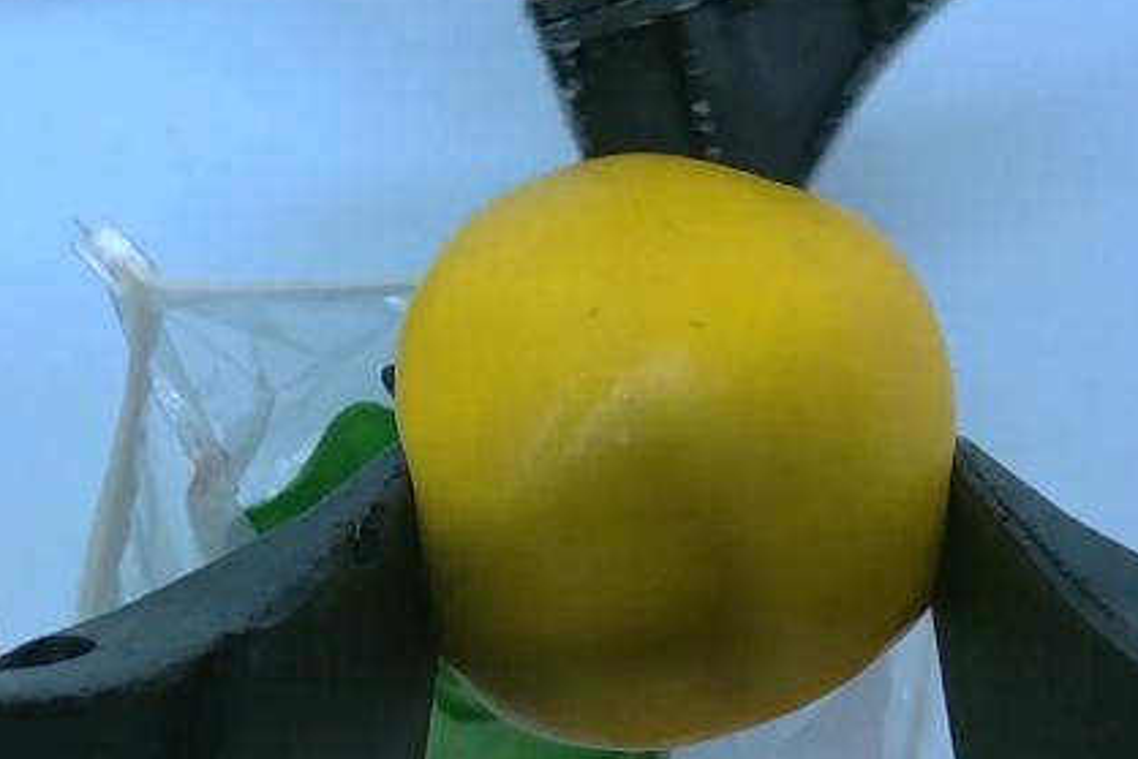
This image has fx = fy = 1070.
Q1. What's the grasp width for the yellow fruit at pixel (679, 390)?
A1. 6.2 cm

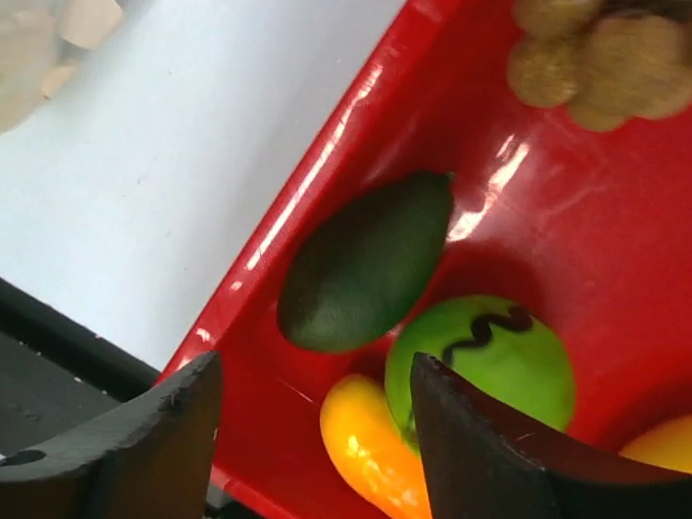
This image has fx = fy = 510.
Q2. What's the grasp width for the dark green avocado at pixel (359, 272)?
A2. 5.3 cm

